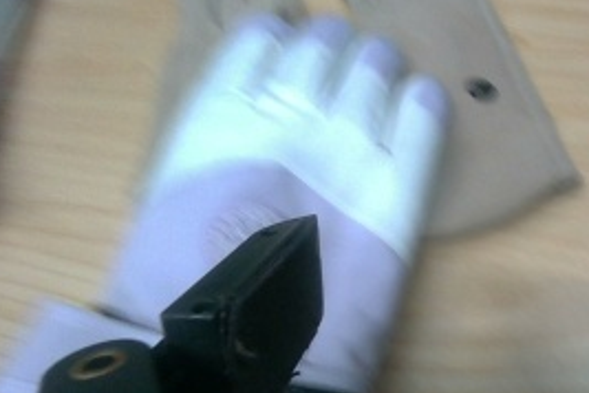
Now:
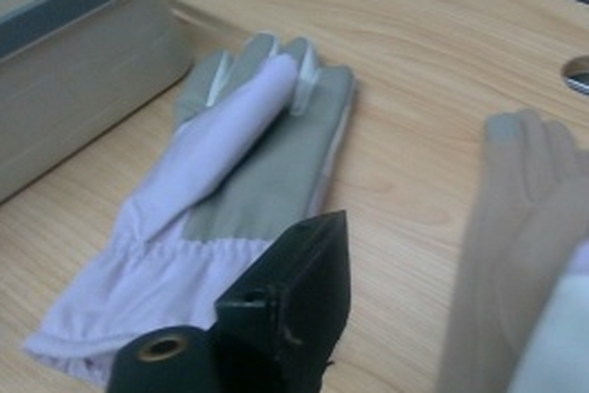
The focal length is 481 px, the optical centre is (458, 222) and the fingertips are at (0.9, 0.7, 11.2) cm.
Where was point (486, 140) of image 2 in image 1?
out of view
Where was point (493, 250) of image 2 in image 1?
[189, 77]
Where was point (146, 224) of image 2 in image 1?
out of view
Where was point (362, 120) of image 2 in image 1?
[49, 11]
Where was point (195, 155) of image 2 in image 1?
out of view
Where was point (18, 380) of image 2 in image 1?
out of view
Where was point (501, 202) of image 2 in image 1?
[192, 35]
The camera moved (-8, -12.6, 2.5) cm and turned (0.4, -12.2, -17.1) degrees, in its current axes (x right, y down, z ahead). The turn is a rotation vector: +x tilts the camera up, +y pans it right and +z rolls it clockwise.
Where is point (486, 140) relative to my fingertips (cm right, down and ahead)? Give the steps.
Same point in image 1: out of view, so can't triangulate
Estimated depth ≈ 30.1 cm
Right of the camera = (x - centre x) × depth / focal length = (486 - 458) × 30.1 / 481 = 1.8 cm
Down from the camera = (y - centre y) × depth / focal length = (140 - 222) × 30.1 / 481 = -5.1 cm
From the fingertips = (right, down, depth) - fingertips = (1.8, -5.1, 30.1) - (0.9, 0.7, 11.2) = (0.9, -5.8, 18.9) cm
Would closing now pinch that exact spot? no
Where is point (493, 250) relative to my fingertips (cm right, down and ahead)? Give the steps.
Same point in image 1: (189, 77)
Lens distortion: small
Corrected for the turn = (189, 77) rotated by (-0.4, 12.2, 17.1) degrees = (358, 39)
Shift in y = 39 - 250 = -211 px
Pixels from centre = 39 - 222 = -183 px
Depth = (focal length × move down - pixels from centre × move ahead) / shift = (481 × (-12.6) - (-183) × 2.5) / (-211) = (-6060.6 - (-457.5)) / (-211) = -5603.1 / (-211) = 26.6 cm
Right of the camera = (x - centre x) × depth / focal length = (493 - 458) × 26.6 / 481 = 1.9 cm
Down from the camera = (y - centre y) × depth / focal length = (250 - 222) × 26.6 / 481 = 1.5 cm
From the fingertips = (right, down, depth) - fingertips = (1.9, 1.5, 26.6) - (0.9, 0.7, 11.2) = (1.0, 0.8, 15.4) cm
Would closing now pinch that exact spot? no
